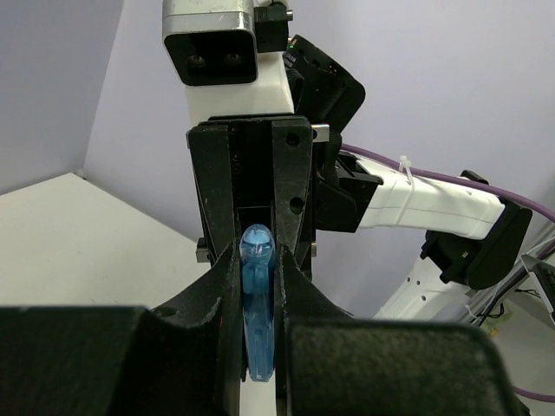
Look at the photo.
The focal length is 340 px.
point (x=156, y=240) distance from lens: 76.9 centimeters
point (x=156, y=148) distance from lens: 83.2 centimeters
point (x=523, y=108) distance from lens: 63.2 centimeters
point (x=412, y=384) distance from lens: 3.0 centimeters
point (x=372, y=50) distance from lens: 65.3 centimeters
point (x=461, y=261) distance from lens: 41.9 centimeters
